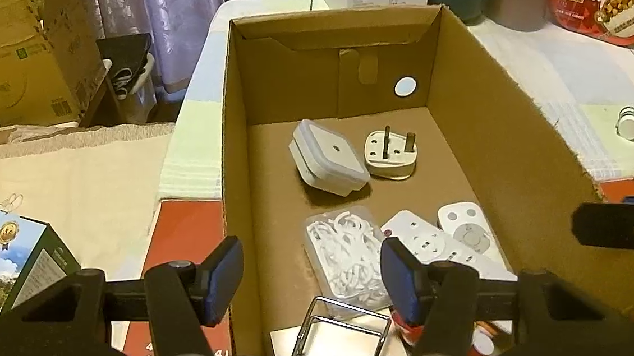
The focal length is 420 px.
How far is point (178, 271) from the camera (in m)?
0.10
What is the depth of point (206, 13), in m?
1.57
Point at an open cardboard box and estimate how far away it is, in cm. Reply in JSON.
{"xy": [509, 101], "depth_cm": 29.6}
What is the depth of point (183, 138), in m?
0.44
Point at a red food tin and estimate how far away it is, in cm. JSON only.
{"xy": [602, 3], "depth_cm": 57.4}
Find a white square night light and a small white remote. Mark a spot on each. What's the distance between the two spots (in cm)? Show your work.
White square night light: pixel (330, 157), depth ~ 34.3 cm
Small white remote: pixel (464, 230), depth ~ 32.4 cm
Gap across the image ~ 12.6 cm
Depth gap = 34.3 - 32.4 = 1.9 cm
Total distance = sqrt(gap across the image**2 + depth gap**2) = sqrt(12.6**2 + 1.9**2) = 12.7 cm
